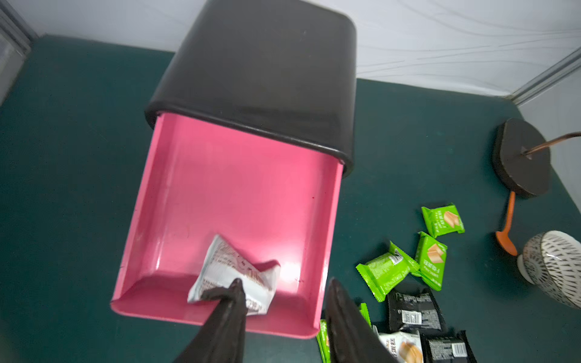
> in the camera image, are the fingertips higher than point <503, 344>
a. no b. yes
b
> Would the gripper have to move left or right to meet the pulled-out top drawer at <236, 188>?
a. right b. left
b
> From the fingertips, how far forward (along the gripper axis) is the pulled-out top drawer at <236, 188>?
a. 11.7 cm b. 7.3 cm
a
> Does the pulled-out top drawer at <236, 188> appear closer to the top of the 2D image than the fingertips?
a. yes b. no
a
